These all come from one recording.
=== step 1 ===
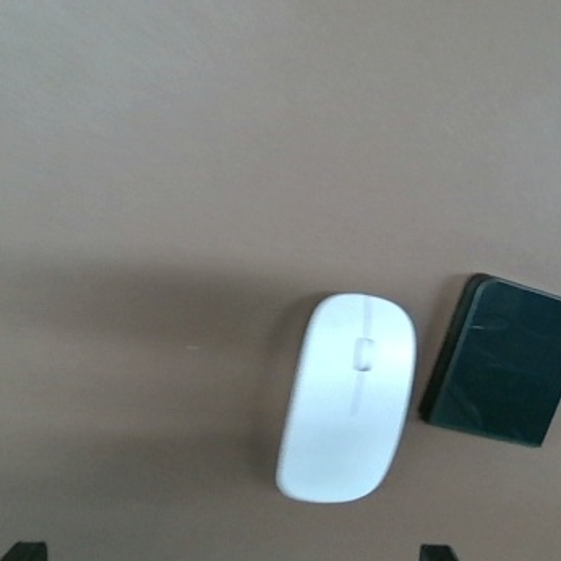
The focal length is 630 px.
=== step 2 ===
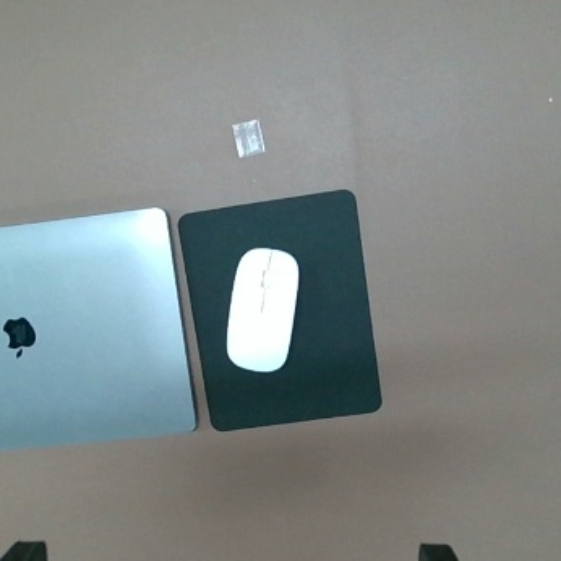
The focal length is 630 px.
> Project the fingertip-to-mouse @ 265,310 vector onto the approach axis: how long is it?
410 mm
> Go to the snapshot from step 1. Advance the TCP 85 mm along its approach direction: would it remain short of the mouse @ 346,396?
yep
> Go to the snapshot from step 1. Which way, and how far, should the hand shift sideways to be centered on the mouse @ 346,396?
46 mm right
